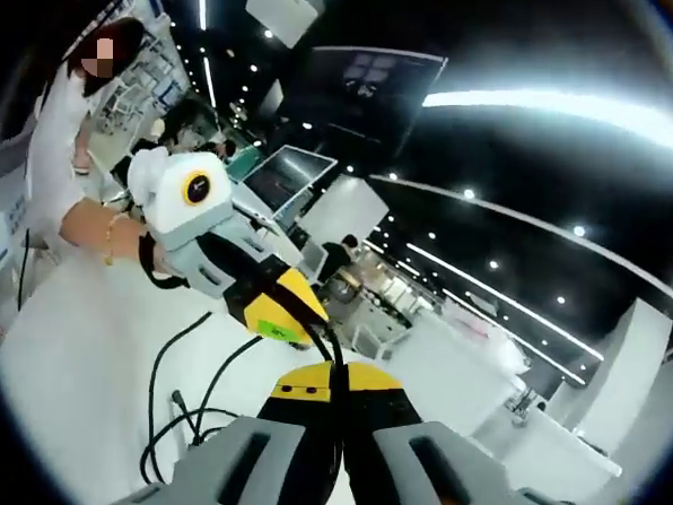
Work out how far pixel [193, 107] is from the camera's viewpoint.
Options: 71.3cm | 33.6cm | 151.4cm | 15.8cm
151.4cm
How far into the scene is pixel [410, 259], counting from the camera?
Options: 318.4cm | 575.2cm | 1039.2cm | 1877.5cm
575.2cm
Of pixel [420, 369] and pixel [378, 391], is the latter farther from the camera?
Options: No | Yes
No
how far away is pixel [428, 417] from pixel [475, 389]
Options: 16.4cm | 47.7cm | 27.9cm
16.4cm
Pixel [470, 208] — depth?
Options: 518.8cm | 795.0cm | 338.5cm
338.5cm
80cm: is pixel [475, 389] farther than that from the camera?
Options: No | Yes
No
